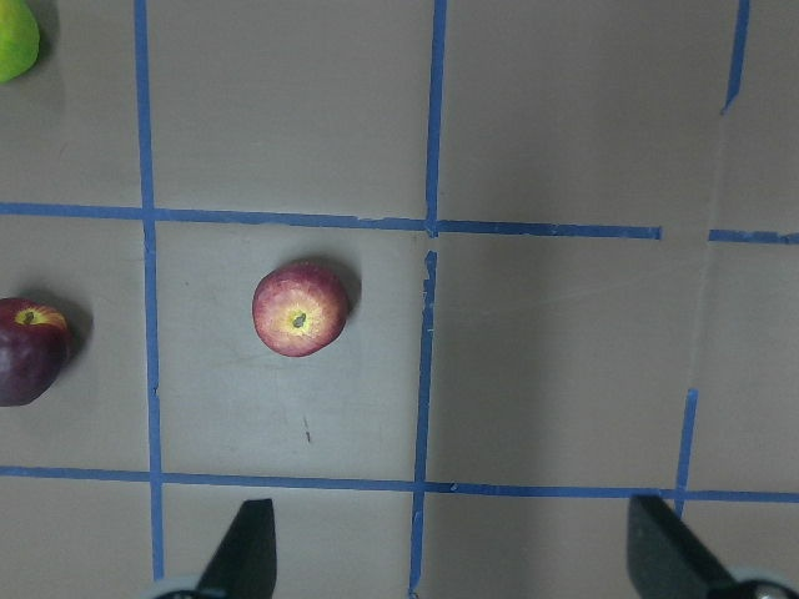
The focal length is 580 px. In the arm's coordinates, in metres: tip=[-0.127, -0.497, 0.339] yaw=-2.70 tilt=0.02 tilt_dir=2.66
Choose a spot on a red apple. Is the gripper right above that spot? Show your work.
Red apple: pixel (301, 311)
Spot straight below the gripper: (416, 317)
Gap right in the image ≈ -0.088 m
Gap up in the image ≈ 0.016 m
Image right, in the arm's axes = (cos(yaw), sin(yaw)) = (cos(-2.70), sin(-2.70)) = (-0.904, -0.427)
Image up, in the arm's axes = (-sin(yaw), cos(yaw)) = (0.427, -0.904)
Move = gap right * image right + gap up * image up = -0.088 * (-0.904, -0.427) + 0.016 * (0.427, -0.904) = (0.086, 0.023) m
New position = tip + move = (-0.127, -0.497) + (0.086, 0.023) = (-0.041, -0.474) m
Length of the move = sqrt(0.086^2 + 0.023^2) = 0.089 m
Lined up (within 0.02 m)? 0.089 >= 0.02, so no
